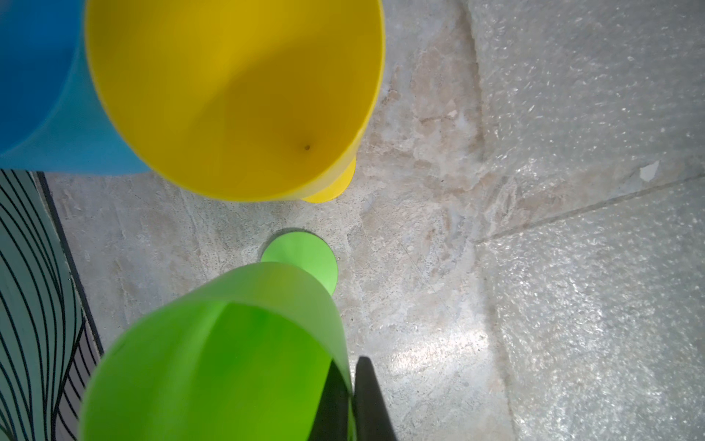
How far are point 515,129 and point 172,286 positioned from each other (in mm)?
364

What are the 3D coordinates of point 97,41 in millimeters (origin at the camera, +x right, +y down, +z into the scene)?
(-69, -47, 68)

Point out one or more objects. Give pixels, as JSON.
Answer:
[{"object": "patterned side wall", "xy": [35, 306]}, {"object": "blue wine glass", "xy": [38, 95]}, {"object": "green wine glass", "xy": [213, 362]}]

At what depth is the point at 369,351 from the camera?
0.25 meters

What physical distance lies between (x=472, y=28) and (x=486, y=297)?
0.23 metres

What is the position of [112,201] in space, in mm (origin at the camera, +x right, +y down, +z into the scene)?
(-236, -22, 248)

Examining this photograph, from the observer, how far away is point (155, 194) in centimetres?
24.5

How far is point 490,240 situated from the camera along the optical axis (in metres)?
0.24

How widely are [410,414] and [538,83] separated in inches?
12.72

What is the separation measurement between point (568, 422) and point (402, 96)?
13.69 inches

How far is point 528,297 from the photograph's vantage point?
24.0cm

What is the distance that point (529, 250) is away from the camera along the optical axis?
23.6 cm

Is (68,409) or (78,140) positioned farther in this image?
(68,409)

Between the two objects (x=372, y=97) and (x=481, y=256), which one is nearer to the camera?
(x=372, y=97)

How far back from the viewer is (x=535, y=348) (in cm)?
24.4

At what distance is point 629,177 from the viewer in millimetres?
227

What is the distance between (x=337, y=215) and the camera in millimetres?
240

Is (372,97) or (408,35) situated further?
(408,35)
